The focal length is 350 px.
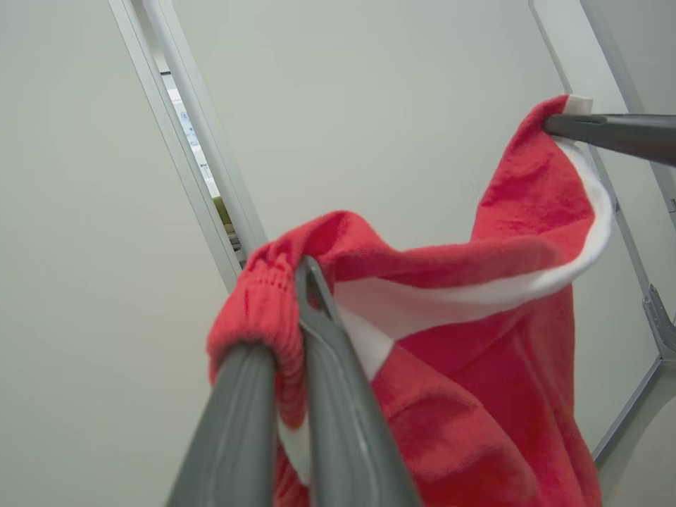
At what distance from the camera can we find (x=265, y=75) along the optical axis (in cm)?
51.9

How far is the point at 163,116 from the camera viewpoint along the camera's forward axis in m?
0.437

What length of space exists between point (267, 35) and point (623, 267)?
1017mm

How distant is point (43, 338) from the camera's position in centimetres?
32.3

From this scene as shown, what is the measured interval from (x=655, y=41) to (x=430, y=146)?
74.9 cm

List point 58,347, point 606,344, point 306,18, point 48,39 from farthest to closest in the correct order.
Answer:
1. point 606,344
2. point 306,18
3. point 48,39
4. point 58,347

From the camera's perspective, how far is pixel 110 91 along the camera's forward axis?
0.406 m

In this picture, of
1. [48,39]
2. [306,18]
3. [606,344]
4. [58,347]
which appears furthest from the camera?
[606,344]

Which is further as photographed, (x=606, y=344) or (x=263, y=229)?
(x=606, y=344)

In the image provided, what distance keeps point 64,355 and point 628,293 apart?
1.190m

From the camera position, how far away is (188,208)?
1.408 feet

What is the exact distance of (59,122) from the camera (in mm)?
367

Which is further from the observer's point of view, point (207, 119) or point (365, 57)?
point (365, 57)

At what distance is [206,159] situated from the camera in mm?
456

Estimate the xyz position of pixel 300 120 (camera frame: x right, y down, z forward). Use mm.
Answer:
(-60, -211, 536)

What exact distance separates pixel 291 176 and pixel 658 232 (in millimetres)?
1074

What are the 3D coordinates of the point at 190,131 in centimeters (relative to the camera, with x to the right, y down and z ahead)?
(-20.4, -17.0, 45.4)

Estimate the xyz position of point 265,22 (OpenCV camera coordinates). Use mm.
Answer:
(-116, -374, 534)

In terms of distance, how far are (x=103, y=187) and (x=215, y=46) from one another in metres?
0.272

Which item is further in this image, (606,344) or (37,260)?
(606,344)

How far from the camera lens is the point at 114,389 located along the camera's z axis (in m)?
0.349

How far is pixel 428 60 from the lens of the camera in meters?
0.717

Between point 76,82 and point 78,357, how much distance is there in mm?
333
